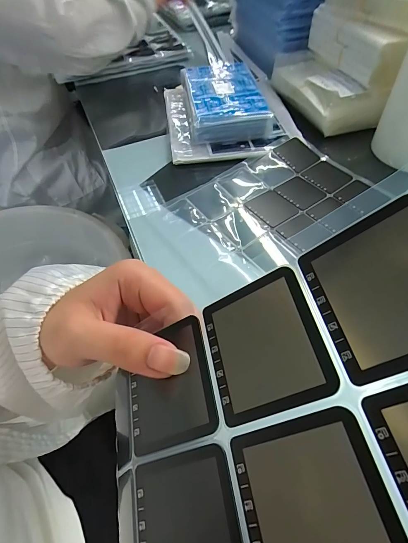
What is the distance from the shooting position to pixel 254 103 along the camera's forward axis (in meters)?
0.47

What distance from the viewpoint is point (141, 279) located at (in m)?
0.18

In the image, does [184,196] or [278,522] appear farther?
[184,196]

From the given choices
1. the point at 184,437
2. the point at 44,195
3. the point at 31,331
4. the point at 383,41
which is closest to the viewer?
the point at 184,437

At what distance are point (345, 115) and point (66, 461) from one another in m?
0.58

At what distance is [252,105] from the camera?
0.47 m

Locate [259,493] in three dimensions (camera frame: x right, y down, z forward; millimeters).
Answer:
(20, 80, 112)

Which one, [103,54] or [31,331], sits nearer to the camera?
[31,331]

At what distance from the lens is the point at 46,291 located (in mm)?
189

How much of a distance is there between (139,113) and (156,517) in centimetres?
75.6

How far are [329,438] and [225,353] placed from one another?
0.05 meters

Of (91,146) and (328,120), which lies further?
(91,146)

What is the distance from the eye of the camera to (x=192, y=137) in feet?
1.54

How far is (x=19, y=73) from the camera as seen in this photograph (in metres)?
0.67

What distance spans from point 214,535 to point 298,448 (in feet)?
0.15

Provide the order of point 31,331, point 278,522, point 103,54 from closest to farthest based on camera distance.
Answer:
point 278,522, point 31,331, point 103,54

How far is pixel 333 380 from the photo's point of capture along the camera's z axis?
11.0 centimetres

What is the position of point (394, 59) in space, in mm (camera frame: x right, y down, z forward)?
(257, -286, 419)

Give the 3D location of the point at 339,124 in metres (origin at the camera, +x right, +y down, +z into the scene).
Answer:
(0.208, -0.226, 0.477)

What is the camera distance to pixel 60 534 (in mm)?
280

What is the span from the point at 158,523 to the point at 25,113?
0.87 metres

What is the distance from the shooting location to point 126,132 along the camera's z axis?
74.4cm

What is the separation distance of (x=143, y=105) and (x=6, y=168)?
1.301ft
